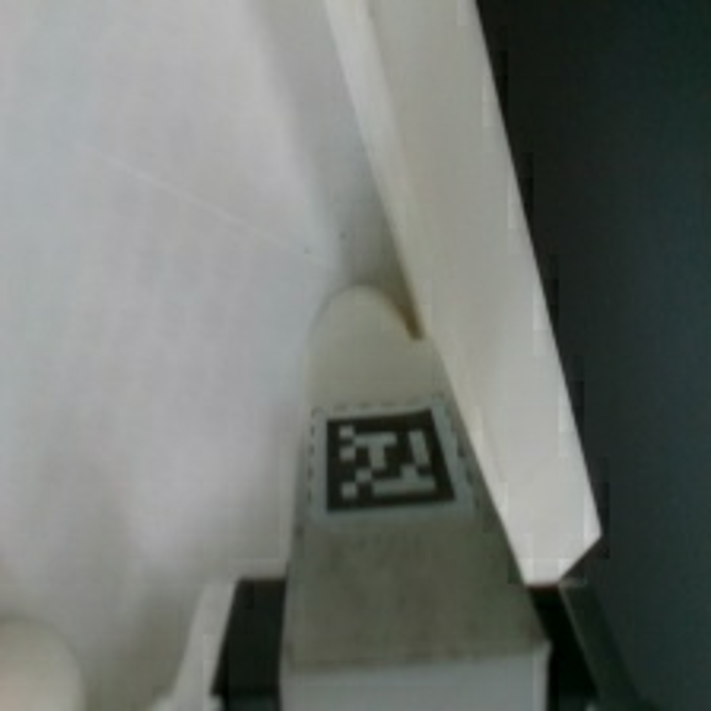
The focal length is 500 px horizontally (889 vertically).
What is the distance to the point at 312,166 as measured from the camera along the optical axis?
0.444 feet

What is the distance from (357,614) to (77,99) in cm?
10.9

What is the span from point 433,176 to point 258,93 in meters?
0.049

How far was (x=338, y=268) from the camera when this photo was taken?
14.1 centimetres

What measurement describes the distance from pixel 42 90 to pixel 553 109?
134 mm

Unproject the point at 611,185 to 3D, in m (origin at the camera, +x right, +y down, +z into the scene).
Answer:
(0.073, -0.027, 0.147)

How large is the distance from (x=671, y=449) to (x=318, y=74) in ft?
0.429

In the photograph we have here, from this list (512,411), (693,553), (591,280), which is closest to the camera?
(512,411)

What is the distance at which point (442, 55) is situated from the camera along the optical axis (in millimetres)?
111

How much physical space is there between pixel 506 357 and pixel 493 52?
0.048 m

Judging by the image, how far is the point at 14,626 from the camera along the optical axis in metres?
0.147

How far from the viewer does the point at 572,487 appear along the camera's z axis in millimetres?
132

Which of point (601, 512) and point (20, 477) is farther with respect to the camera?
point (601, 512)

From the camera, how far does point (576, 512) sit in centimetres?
13.3

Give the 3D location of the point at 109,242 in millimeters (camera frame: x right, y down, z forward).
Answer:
(-66, -16, 133)

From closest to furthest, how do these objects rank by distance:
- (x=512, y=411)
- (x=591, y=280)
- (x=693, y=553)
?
1. (x=512, y=411)
2. (x=591, y=280)
3. (x=693, y=553)

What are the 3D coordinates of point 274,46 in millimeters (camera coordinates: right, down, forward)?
(-22, -44, 129)

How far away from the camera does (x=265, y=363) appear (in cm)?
14.3

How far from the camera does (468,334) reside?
122mm

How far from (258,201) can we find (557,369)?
0.081 metres

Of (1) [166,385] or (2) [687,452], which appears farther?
(2) [687,452]

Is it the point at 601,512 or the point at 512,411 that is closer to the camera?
the point at 512,411

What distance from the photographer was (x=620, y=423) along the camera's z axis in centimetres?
16.0
